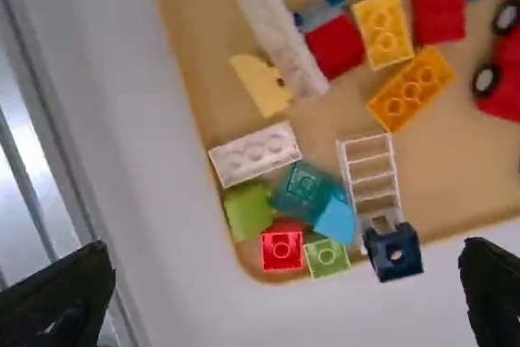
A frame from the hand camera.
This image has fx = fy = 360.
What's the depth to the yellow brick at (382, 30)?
Around 25.4 centimeters.
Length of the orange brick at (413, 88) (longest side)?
Around 6.6 centimeters.
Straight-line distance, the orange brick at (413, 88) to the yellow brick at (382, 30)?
Around 4.9 centimeters.
